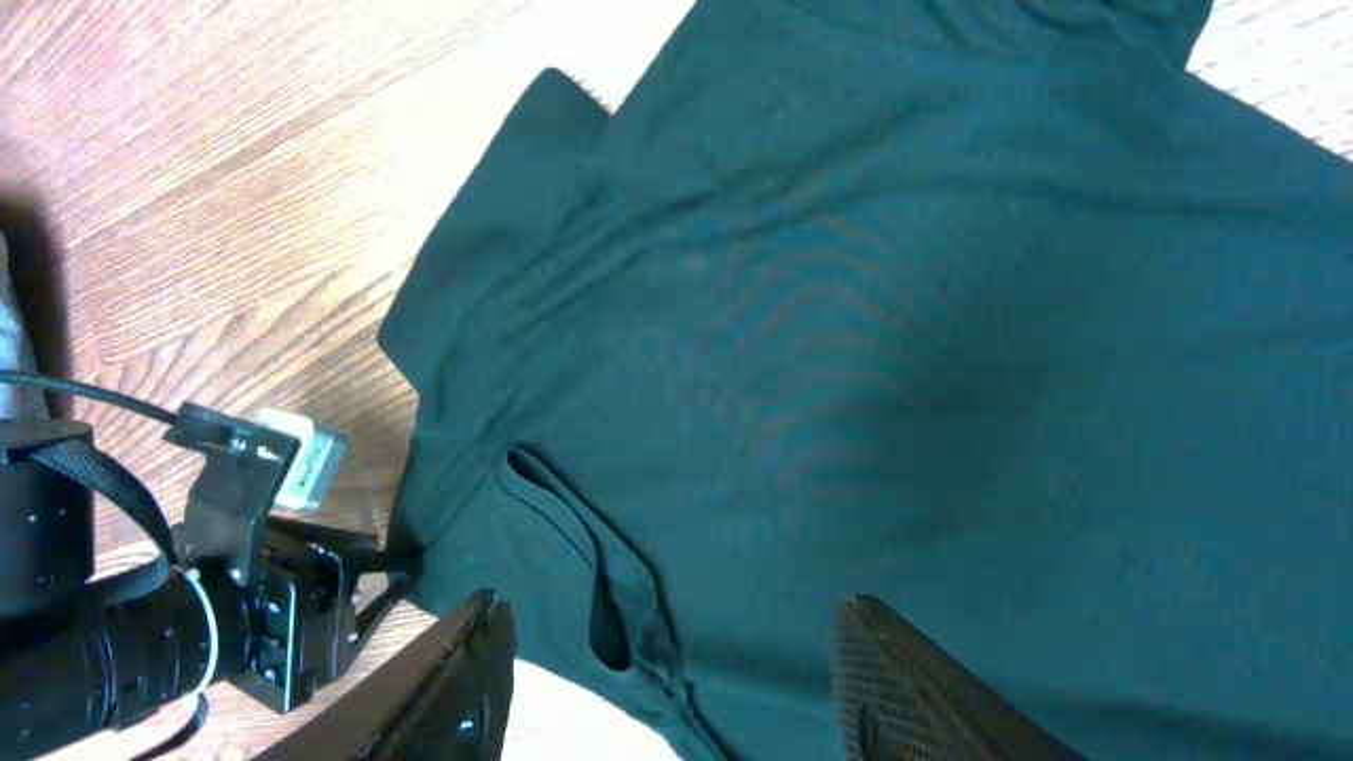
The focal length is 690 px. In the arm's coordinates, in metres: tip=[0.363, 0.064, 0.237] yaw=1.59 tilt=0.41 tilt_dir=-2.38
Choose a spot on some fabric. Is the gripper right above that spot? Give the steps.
Fabric: at (872, 324)
Going straight down, the gripper lands at: (818, 386)
Error right in the picture: about 0.024 m
Error up in the picture: about 0.031 m
Picture right, in the arm's axes = (cos(yaw), sin(yaw)) = (cos(1.59), sin(1.59)) = (-0.019, 1.000)
Picture up, in the arm's axes = (-sin(yaw), cos(yaw)) = (-1.000, -0.019)
Move = error right * picture right + error up * picture up = 0.024 * (-0.019, 1.000) + 0.031 * (-1.000, -0.019) = (-0.031, 0.023) m
New position = tip + move = (0.363, 0.064) + (-0.031, 0.023) = (0.332, 0.087) m
Length of the move = sqrt((-0.031)^2 + 0.023^2) = 0.039 m
Lined up (within 0.02 m)? 0.039 >= 0.02, so no
